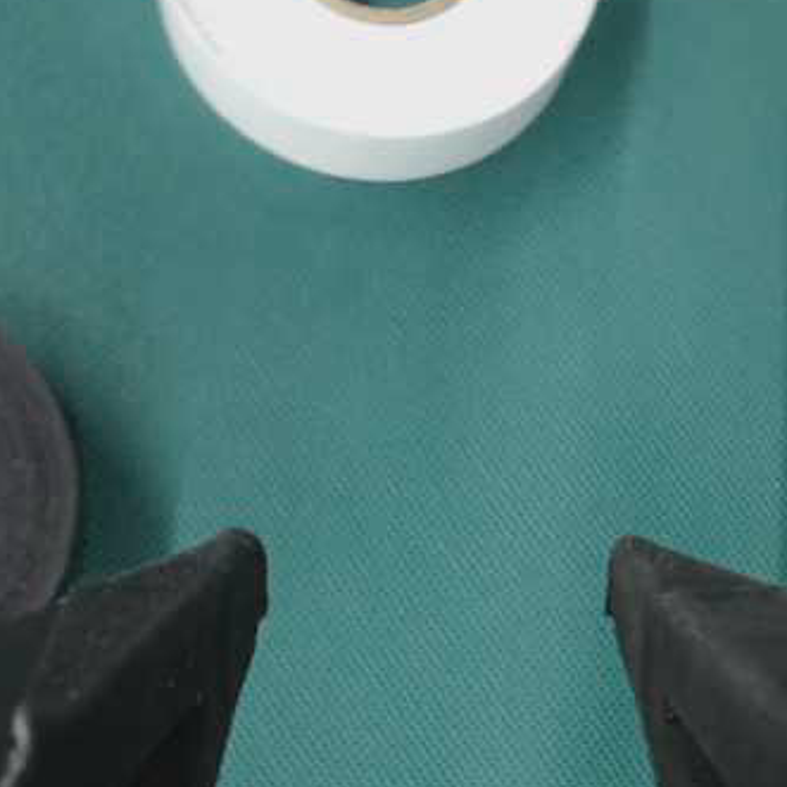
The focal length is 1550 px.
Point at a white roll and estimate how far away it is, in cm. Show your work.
Pixel: (353, 91)
Edge pixels: (177, 53), (571, 53)
Span in the image = 571 - 177 = 394 px
Actual span: about 6.6 cm
Depth = focal length * actual span / span in the image = 1550 * 6.6 / 394 = 26.0 cm
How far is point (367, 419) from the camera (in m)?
0.259
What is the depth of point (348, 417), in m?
0.258
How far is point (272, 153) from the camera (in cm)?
26.5
